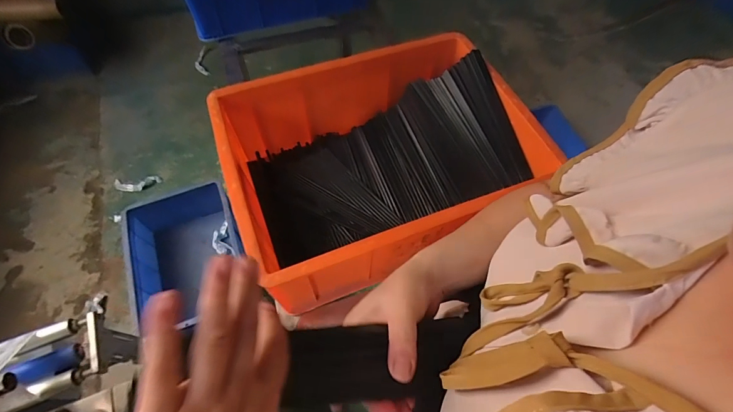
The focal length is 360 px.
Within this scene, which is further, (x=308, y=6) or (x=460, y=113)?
(x=308, y=6)

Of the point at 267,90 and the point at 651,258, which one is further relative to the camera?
the point at 267,90

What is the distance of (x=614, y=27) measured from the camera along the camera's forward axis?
206.4 centimetres

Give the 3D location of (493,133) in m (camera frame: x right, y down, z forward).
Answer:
(0.214, -0.122, 0.606)

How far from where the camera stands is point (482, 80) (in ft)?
2.028

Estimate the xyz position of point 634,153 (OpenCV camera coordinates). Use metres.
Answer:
(0.201, -0.040, 0.269)

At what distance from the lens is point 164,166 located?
166.0 cm

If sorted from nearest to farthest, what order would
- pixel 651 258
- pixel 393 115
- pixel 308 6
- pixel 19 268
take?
pixel 651 258
pixel 393 115
pixel 308 6
pixel 19 268

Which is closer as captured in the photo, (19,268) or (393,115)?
(393,115)

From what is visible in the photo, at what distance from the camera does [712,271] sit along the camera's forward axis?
171 millimetres

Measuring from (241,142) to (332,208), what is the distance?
8.29 inches

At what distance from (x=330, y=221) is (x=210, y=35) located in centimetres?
63.0

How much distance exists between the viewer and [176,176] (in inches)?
64.45

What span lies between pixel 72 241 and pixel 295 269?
1.520 metres

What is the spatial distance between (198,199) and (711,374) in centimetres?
149.8

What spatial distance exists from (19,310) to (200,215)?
0.696m

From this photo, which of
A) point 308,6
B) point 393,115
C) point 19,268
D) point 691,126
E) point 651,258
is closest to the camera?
point 651,258

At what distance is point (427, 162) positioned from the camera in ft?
2.083

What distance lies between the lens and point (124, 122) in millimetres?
1758

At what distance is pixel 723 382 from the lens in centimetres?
14.2

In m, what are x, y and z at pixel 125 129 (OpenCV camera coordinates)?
(-1.166, -0.371, 1.741)

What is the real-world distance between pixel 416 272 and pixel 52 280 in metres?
1.650

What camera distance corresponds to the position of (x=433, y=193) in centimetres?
62.1
